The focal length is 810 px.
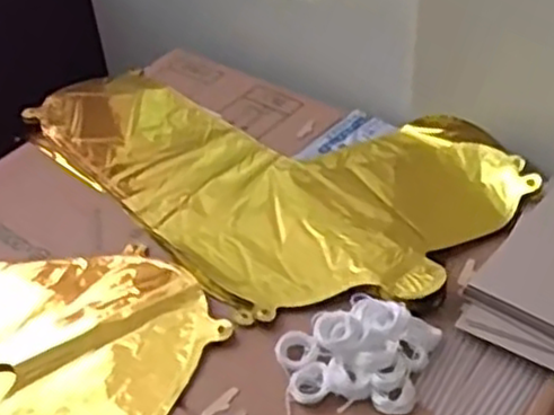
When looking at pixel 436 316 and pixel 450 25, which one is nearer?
pixel 436 316

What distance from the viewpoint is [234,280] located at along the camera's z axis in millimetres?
568

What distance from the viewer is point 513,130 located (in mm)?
651

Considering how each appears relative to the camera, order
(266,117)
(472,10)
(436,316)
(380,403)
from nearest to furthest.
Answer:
(380,403)
(436,316)
(472,10)
(266,117)

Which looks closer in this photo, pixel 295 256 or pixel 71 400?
pixel 71 400

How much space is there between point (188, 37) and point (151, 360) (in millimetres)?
886

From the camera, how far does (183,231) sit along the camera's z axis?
61.1 cm

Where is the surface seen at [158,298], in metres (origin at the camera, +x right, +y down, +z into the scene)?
(-0.080, 0.062, 0.551)

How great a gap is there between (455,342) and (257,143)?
0.264 meters

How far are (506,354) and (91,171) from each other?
373mm

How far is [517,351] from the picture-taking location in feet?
1.663

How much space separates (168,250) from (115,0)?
67.6 cm

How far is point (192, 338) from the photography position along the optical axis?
0.522 meters

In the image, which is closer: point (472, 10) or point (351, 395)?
point (351, 395)

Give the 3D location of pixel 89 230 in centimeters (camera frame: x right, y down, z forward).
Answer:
(-14.2, 1.8, 62.0)

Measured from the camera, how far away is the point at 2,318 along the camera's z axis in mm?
554

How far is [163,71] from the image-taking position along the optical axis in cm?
80.2

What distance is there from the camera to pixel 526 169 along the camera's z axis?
62.8cm

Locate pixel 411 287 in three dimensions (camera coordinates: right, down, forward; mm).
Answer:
(89, 53, 536)

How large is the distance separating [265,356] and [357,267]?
95 millimetres

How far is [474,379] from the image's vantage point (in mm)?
496

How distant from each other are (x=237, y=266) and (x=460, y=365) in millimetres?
171

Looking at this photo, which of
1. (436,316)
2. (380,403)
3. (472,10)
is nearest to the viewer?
(380,403)
